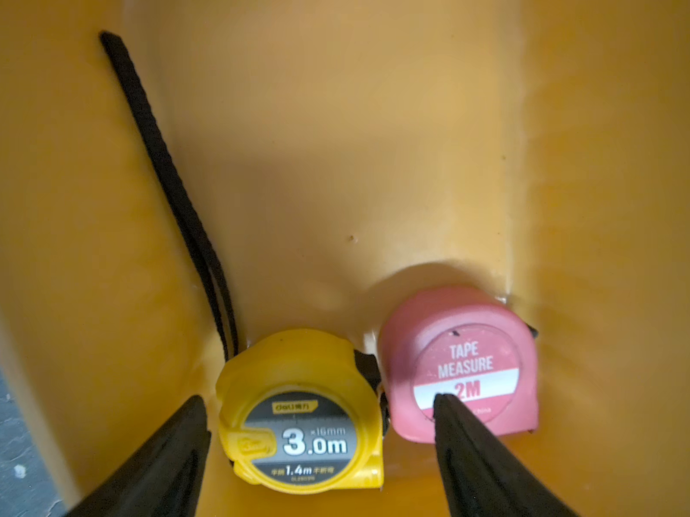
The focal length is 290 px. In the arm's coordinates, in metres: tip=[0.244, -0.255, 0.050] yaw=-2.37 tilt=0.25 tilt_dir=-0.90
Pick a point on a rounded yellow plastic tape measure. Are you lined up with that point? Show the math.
Rounded yellow plastic tape measure: at (300, 429)
Going straight down, the gripper lands at: (317, 409)
Gap right in the image ≈ -0.006 m
Gap up in the image ≈ -0.007 m
Image right, in the arm's axes = (cos(yaw), sin(yaw)) = (cos(-2.37), sin(-2.37)) = (-0.717, -0.697)
Image up, in the arm's axes = (-sin(yaw), cos(yaw)) = (0.697, -0.717)
Move = gap right × image right + gap up × image up = -0.006 × (-0.717, -0.697) + (-0.007) × (0.697, -0.717) = (-0.001, 0.009) m
Target = tip + move = (0.244, -0.255) + (-0.001, 0.009) = (0.243, -0.246) m
Distance to move = √((-0.001)² + 0.009²) = 0.009 m
Lined up (within 0.02 m)? 0.009 < 0.02, so yes
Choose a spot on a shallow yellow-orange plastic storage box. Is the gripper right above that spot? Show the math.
Shallow yellow-orange plastic storage box: at (403, 146)
Going straight down, the gripper lands at: (317, 409)
Gap right in the image ≈ 0.033 m
Gap up in the image ≈ 0.082 m
Image right, in the arm's axes = (cos(yaw), sin(yaw)) = (cos(-2.37), sin(-2.37)) = (-0.717, -0.697)
Image up, in the arm's axes = (-sin(yaw), cos(yaw)) = (0.697, -0.717)
Move = gap right × image right + gap up × image up = 0.033 × (-0.717, -0.697) + 0.082 × (0.697, -0.717) = (0.033, -0.082) m
Target = tip + move = (0.244, -0.255) + (0.033, -0.082) = (0.277, -0.337) m
Distance to move = √(0.033² + (-0.082)²) = 0.088 m
Lined up (within 0.02 m)? 0.088 ≥ 0.02, so no
